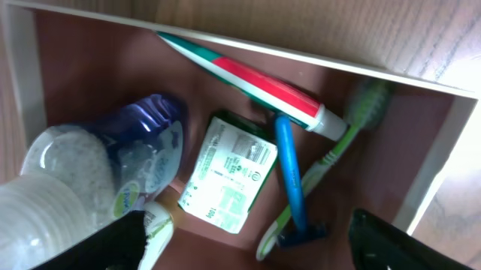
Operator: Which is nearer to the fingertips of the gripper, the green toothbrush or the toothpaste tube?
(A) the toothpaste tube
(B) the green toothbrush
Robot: (A)
